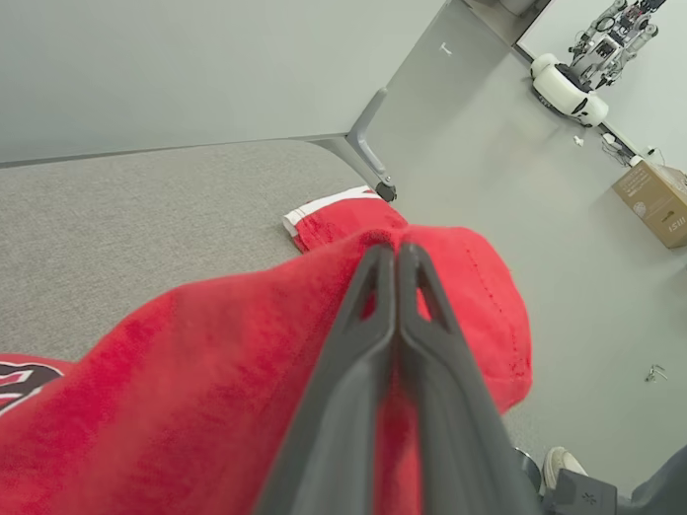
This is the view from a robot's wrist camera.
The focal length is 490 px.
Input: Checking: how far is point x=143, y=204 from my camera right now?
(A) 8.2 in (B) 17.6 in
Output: (B)
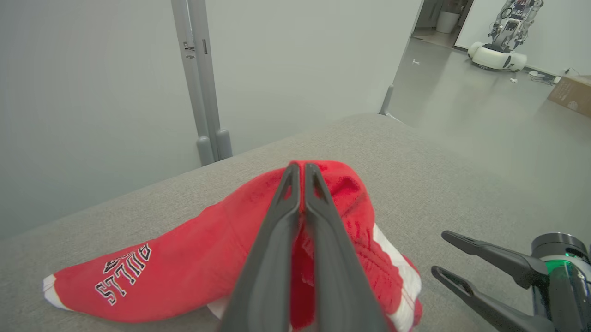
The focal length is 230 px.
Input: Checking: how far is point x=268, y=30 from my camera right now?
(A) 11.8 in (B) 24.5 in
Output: (B)
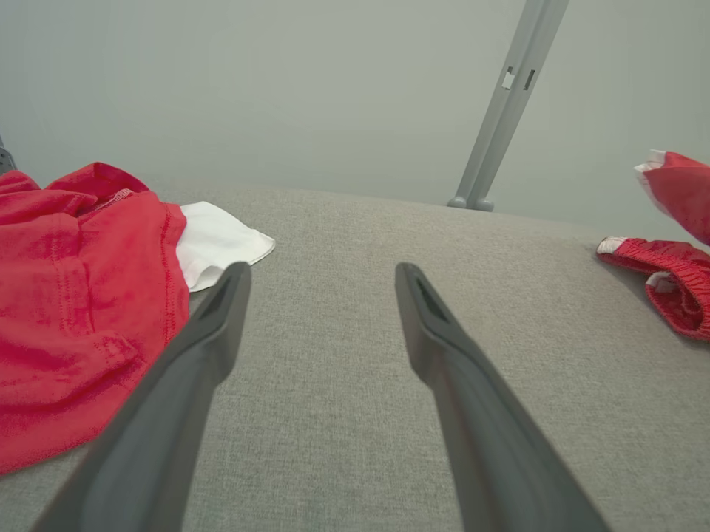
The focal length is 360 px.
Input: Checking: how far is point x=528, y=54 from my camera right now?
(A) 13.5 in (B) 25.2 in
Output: (B)
